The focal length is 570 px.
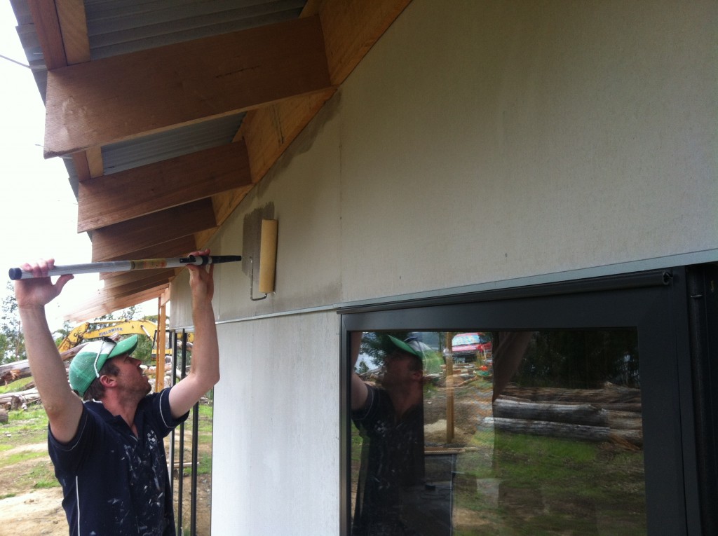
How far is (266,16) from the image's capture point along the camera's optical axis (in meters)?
2.43

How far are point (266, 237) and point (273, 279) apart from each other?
0.23m

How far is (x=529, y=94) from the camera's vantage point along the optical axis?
3.77 feet

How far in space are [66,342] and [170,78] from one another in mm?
16558

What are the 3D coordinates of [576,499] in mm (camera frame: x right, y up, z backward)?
(388, -415, -1017)

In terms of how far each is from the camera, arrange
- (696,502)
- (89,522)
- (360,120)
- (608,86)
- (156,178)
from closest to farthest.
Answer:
(696,502) < (608,86) < (360,120) < (89,522) < (156,178)

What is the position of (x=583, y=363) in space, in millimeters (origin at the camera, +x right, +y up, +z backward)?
(395, -168, -999)

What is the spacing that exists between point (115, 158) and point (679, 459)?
3448mm

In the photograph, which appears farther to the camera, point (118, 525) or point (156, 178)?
point (156, 178)

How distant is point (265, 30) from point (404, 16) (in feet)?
2.55

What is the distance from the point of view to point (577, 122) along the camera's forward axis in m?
1.02

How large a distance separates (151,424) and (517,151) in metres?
2.30

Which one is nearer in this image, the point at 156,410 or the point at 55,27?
the point at 55,27

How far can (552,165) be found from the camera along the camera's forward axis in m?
1.08

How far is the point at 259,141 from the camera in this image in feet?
11.2

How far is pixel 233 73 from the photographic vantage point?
7.25ft

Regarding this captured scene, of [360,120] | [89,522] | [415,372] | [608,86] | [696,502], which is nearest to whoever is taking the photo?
[696,502]

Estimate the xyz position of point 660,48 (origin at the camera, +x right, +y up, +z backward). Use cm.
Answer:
(45, 33, -85)

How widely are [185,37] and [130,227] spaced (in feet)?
9.36

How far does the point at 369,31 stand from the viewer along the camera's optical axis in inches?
75.6

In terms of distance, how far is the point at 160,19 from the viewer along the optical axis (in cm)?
216

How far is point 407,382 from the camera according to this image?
1.70 metres

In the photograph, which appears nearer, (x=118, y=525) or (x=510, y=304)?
(x=510, y=304)
